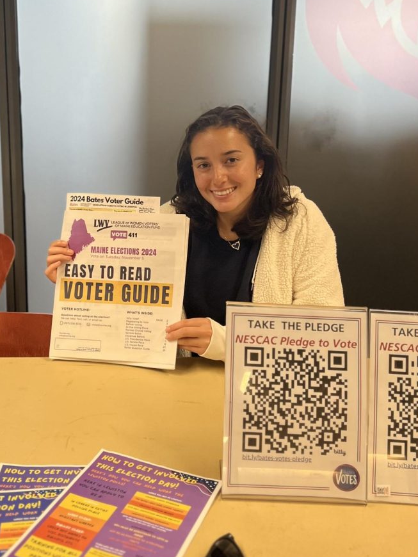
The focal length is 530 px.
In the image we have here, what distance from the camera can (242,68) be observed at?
2734mm

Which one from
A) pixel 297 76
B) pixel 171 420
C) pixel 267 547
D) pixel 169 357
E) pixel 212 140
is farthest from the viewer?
pixel 297 76

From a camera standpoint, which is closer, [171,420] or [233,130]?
[171,420]

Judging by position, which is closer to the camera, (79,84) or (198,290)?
(198,290)

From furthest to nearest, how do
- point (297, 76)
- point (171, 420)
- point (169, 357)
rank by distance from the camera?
point (297, 76) → point (169, 357) → point (171, 420)

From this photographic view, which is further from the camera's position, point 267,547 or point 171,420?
point 171,420

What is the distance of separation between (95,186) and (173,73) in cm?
72

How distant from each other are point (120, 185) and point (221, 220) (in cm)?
133

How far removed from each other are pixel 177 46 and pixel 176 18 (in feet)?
0.43

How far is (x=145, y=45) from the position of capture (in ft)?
8.94

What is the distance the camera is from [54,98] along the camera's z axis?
9.22 ft

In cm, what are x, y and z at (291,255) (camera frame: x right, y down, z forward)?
(25, -7, 162)

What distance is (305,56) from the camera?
267cm

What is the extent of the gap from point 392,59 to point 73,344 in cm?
221

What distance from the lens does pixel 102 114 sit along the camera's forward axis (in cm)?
282

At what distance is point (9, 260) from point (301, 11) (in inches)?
72.5

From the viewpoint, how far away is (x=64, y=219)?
1.33 metres

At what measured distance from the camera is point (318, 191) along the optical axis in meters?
2.82

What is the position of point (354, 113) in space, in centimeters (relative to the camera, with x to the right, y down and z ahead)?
(74, -84, 271)

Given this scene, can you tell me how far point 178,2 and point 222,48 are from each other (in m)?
0.31

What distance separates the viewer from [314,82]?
2.70m

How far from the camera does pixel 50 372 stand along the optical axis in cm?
125

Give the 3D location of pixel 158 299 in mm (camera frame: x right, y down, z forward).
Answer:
(-121, 51, 1273)
